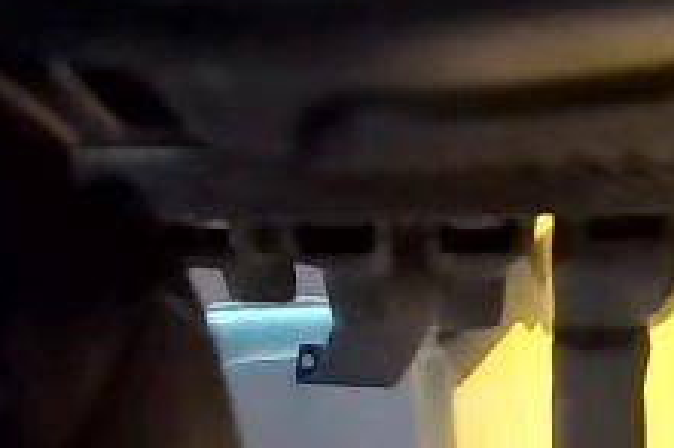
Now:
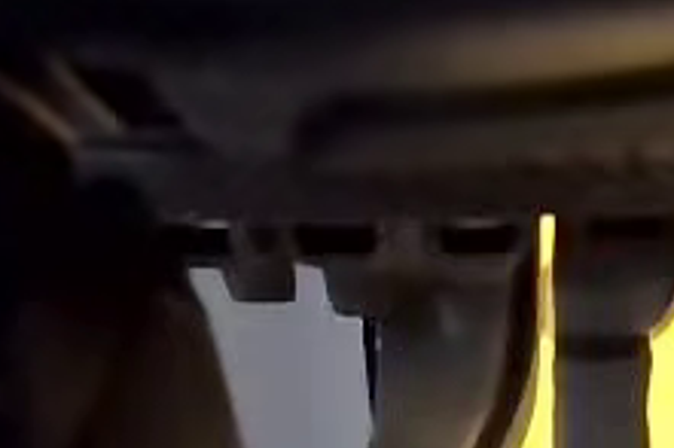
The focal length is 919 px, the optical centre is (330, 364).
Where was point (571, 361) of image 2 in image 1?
on the gripper
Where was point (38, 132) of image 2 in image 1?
on the gripper
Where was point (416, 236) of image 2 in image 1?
on the gripper
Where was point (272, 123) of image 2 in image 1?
on the gripper
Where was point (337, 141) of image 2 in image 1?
on the gripper
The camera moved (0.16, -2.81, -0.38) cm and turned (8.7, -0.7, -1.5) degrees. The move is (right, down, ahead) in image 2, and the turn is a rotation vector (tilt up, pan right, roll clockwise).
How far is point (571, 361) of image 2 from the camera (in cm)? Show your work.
In image 1: it moves with the camera, so can't triangulate
Depth by eye ≈ 11.7 cm
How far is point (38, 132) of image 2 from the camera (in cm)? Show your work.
In image 1: it moves with the camera, so can't triangulate
Depth by eye ≈ 6.2 cm
